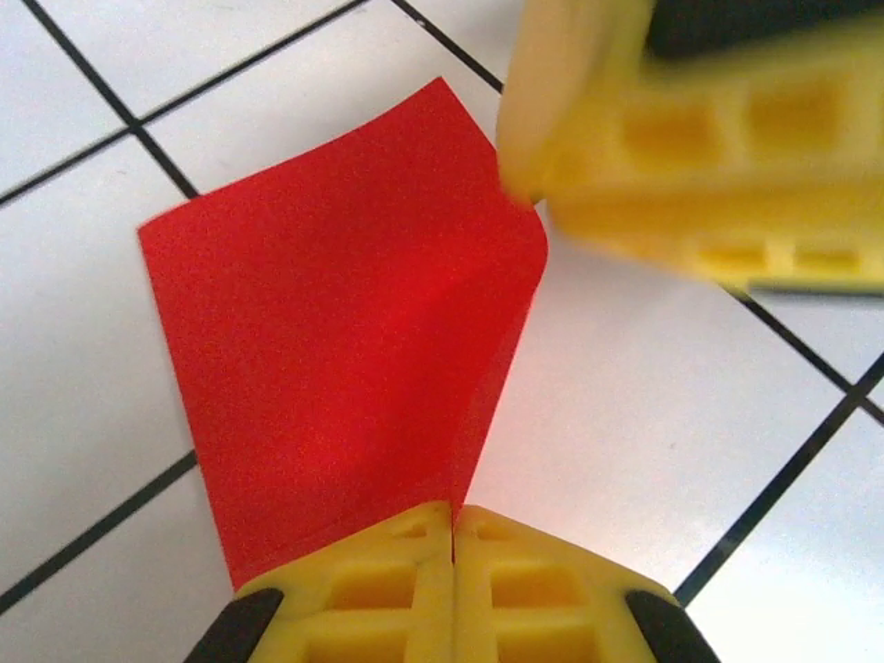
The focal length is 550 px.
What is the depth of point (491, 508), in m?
0.131
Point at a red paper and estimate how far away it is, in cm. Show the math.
Pixel: (346, 290)
Endpoints: (181, 389), (545, 259)
Apparent span = sqrt((545 - 181)^2 + (389 - 259)^2) = 387 px
Actual span: about 10.4 cm
Distance from the camera = focal length * actual span / apparent span = 550 * 10.4 / 387 = 14.8 cm
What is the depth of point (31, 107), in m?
0.171
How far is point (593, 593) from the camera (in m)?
0.064
